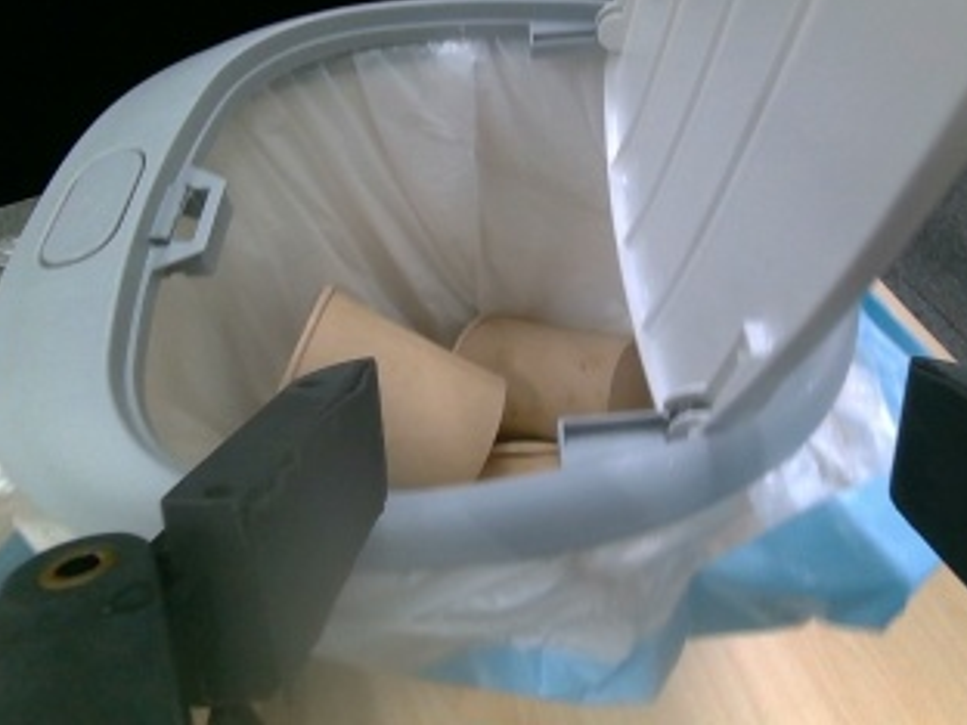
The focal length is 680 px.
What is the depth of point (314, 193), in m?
0.26
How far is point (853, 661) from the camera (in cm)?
33.8
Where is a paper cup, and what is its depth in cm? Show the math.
Pixel: (571, 370)
Edge pixels: (553, 326), (553, 438)
Apparent span = 438 - 326 = 112 px
True span ≈ 5.3 cm
Distance = focal length * true span / apparent span = 680 * 5.3 / 112 = 32.2 cm
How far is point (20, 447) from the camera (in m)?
0.14
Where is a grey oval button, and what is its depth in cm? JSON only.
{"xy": [97, 199], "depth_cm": 17.3}
